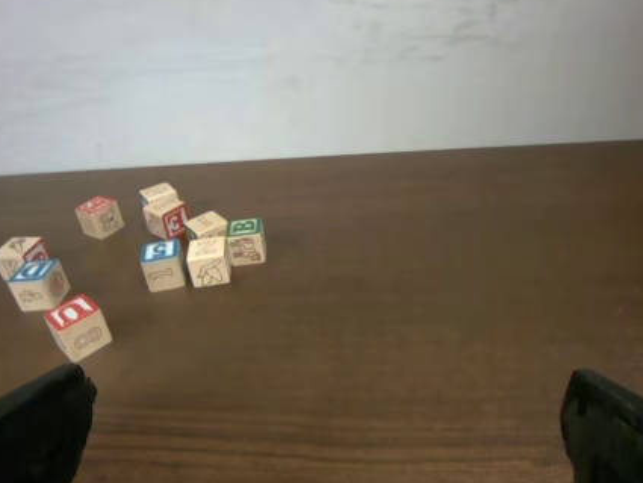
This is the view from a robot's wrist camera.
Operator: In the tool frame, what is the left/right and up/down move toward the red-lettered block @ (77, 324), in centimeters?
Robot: left 17.3 centimeters and down 14.1 centimeters
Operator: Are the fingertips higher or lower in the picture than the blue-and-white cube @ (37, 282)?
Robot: lower
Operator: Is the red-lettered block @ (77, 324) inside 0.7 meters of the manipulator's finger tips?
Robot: yes
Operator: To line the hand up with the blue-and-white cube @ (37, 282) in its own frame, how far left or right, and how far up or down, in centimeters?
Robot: left 22.9 centimeters and down 14.0 centimeters
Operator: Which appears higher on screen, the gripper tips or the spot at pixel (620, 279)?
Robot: the spot at pixel (620, 279)
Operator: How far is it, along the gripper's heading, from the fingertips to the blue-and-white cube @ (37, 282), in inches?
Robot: 10.0 inches
